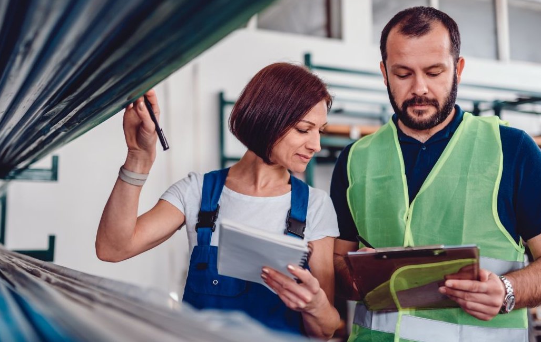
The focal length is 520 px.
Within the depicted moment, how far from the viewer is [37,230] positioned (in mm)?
4069

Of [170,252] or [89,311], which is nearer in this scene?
[89,311]

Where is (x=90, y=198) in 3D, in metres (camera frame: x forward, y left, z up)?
(4.24, 1.46, -0.22)

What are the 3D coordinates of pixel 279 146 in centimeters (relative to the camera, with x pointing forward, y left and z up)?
(135, -2, 6)

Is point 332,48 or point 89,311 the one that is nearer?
point 89,311

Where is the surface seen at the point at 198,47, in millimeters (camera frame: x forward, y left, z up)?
(493, 68, 116)

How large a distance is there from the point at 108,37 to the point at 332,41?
5.14 m

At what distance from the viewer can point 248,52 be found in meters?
4.96

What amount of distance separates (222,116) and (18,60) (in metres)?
4.00

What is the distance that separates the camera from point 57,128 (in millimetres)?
854

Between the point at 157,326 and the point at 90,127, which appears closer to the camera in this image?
the point at 157,326

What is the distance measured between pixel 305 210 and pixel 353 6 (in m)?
4.66

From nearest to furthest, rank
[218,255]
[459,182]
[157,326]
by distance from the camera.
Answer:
[157,326], [218,255], [459,182]

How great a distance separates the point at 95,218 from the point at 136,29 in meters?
4.02

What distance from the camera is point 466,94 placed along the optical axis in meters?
6.28

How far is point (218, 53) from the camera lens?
4852 millimetres

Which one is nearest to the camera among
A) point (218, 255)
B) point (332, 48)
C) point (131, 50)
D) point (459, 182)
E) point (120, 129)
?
point (131, 50)

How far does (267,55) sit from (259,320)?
4089 millimetres

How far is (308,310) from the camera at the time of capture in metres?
1.14

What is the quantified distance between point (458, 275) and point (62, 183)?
3707 millimetres

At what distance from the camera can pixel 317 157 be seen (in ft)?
16.2

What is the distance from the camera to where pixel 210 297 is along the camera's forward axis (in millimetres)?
1268

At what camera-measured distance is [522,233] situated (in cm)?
128
